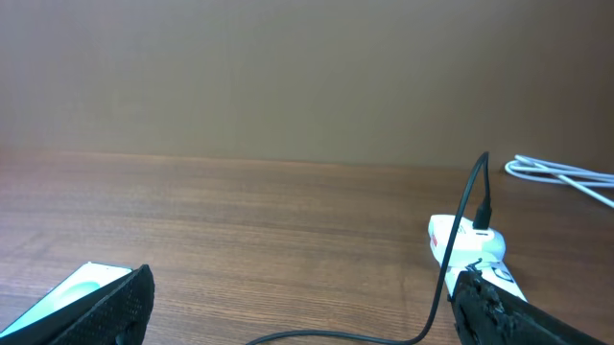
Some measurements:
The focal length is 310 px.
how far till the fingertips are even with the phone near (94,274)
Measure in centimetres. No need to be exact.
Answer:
19 centimetres along the approach axis.
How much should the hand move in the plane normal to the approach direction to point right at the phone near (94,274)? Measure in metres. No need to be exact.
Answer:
Go 0.24 metres to the left and 0.18 metres down.
